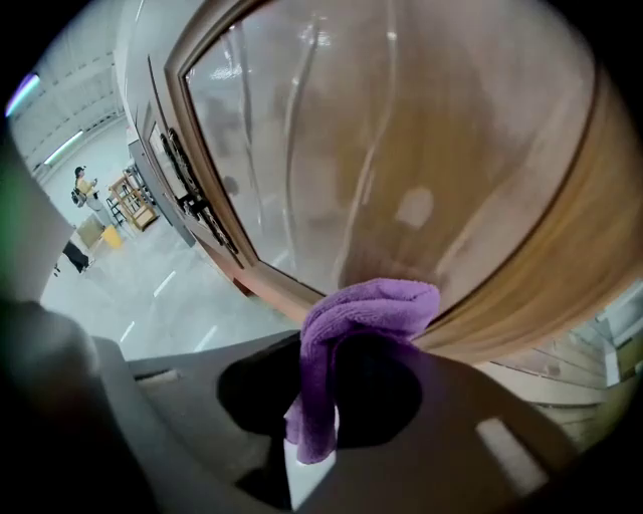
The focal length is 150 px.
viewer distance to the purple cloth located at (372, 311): 3.0 in
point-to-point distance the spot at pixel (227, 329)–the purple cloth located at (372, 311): 27.5 in
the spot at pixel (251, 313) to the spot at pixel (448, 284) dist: 27.0 in
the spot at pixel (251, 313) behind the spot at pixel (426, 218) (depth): 21.2 in
